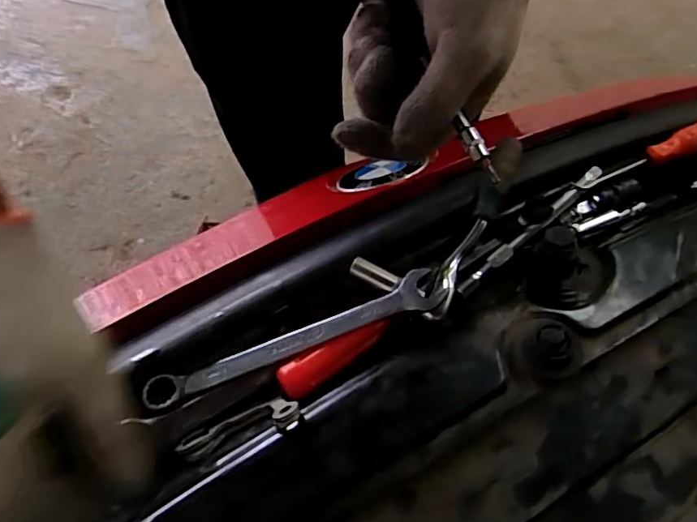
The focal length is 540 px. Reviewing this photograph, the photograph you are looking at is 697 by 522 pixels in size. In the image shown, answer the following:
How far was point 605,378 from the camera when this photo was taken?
328 millimetres

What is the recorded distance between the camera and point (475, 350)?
32.0cm

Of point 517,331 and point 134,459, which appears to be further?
point 517,331

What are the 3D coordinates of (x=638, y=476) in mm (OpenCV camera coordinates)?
(169, 125, 306)

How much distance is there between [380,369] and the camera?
320 millimetres

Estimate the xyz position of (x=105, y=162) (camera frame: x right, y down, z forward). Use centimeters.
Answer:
(-57.0, -23.9, 133.8)

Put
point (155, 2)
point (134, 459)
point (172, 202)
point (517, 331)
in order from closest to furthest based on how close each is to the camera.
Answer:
point (134, 459)
point (517, 331)
point (172, 202)
point (155, 2)

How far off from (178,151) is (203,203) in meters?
0.156

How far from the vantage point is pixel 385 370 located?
31.8 cm

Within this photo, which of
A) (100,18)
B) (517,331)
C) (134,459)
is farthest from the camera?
(100,18)

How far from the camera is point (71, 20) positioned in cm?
155.0

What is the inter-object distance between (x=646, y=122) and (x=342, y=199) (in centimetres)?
26.0

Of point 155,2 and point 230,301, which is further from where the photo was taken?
point 155,2

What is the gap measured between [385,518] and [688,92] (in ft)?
1.438

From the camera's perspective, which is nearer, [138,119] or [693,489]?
[693,489]

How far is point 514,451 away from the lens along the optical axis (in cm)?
31.2

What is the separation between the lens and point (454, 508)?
0.977 ft

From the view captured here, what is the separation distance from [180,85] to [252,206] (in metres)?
0.569

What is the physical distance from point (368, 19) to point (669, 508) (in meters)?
0.329

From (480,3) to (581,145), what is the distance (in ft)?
0.646

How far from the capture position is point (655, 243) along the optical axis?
1.125 ft

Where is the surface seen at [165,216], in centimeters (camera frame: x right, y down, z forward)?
(-41.3, -10.5, 128.0)

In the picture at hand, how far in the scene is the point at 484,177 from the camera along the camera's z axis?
14.50 inches
